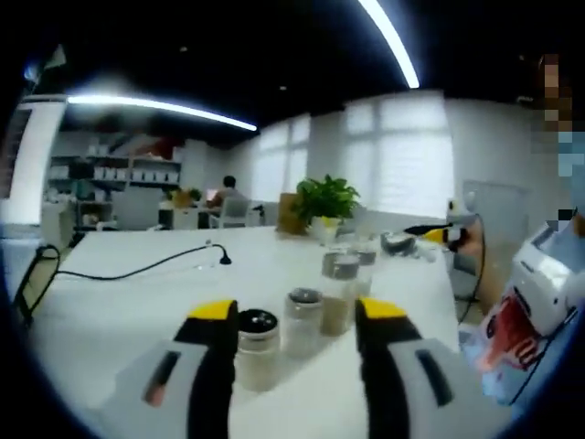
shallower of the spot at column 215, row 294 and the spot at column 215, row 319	the spot at column 215, row 319
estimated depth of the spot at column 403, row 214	2.18 metres
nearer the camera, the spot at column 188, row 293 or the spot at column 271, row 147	the spot at column 188, row 293
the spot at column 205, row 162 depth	4.85 metres
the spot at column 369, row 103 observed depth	2.45 metres
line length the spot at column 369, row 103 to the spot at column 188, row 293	3.16 metres
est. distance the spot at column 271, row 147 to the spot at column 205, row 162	2.21 metres
